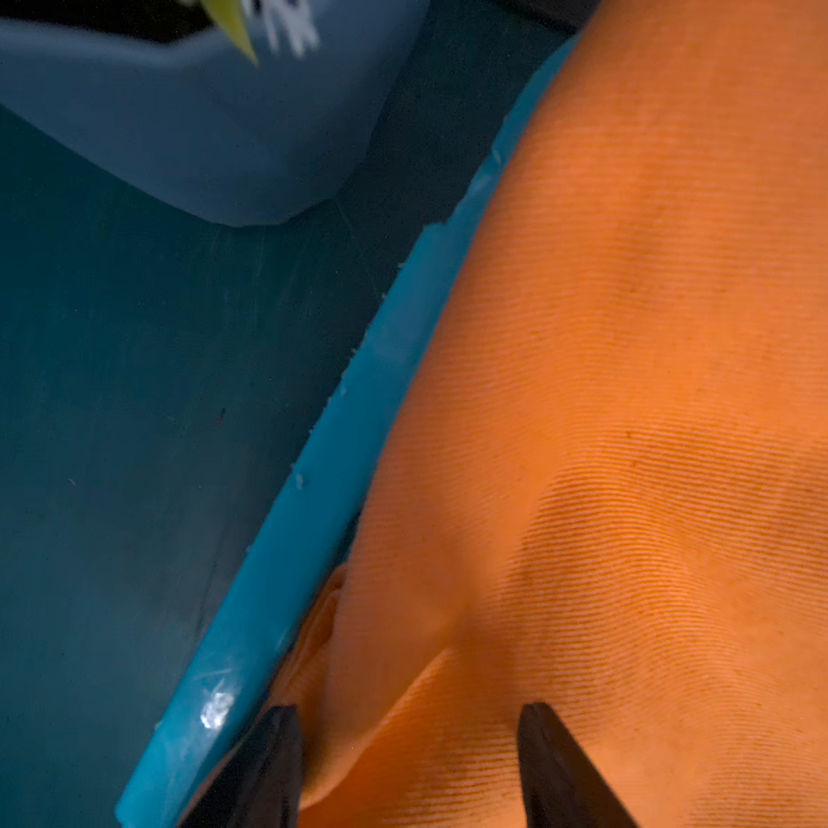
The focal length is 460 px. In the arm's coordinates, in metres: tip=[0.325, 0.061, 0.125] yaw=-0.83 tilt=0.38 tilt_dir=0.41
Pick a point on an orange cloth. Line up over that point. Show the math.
Orange cloth: pixel (764, 360)
Where the gripper would land: (413, 686)
Gap right in the image ~ 0.071 m
Gap up in the image ~ 0.063 m
Image right, in the arm's axes = (cos(yaw), sin(yaw)) = (cos(-0.83), sin(-0.83)) = (0.675, -0.738)
Image up, in the arm's axes = (-sin(yaw), cos(yaw)) = (0.738, 0.675)
Move = gap right * image right + gap up * image up = 0.071 * (0.675, -0.738) + 0.063 * (0.738, 0.675) = (0.094, -0.010) m
New position = tip + move = (0.325, 0.061) + (0.094, -0.010) = (0.419, 0.051) m
Length of the move = sqrt(0.094**2 + (-0.010)**2) = 0.095 m
Lined up already (within 0.02 m)? 0.095 >= 0.02, so no
